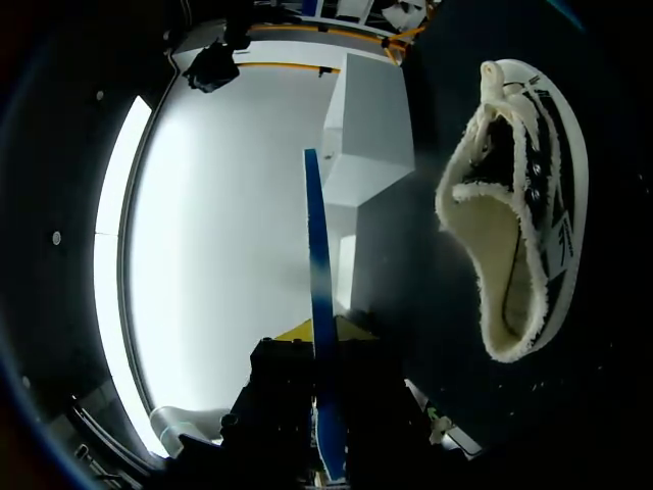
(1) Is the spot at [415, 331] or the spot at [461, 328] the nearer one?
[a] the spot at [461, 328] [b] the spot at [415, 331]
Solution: a
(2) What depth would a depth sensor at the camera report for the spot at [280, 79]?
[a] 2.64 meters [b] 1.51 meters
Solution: b
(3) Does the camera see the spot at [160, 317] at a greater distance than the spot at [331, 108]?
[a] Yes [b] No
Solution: a
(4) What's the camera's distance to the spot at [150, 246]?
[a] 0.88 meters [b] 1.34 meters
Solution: b
